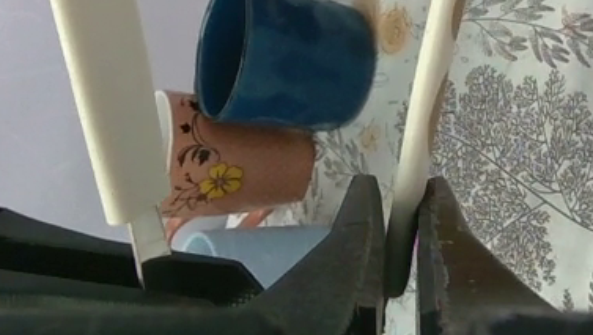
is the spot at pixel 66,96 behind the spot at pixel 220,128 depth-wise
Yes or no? Yes.
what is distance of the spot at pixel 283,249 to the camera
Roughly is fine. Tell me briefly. Its depth is about 16 inches.
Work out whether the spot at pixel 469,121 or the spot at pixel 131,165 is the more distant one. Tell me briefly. The spot at pixel 469,121 lies farther out.
